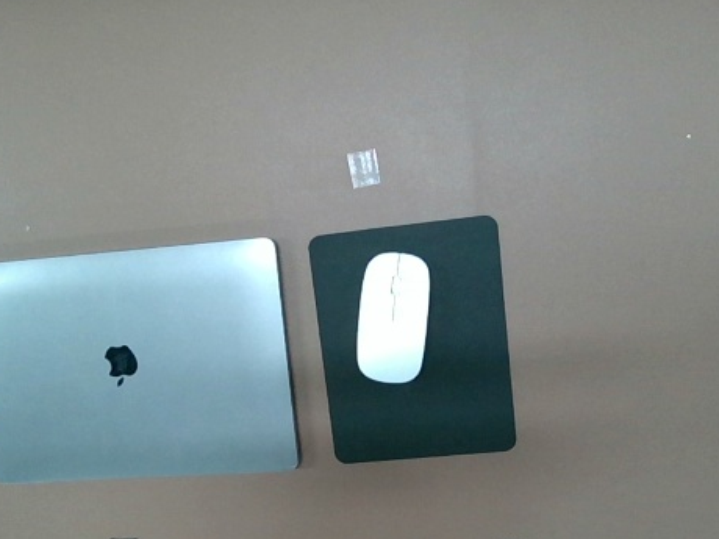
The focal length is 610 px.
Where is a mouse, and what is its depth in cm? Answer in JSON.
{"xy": [396, 317], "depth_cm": 51.0}
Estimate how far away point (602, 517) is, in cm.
53.6
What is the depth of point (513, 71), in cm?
49.2
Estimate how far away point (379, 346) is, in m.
0.513
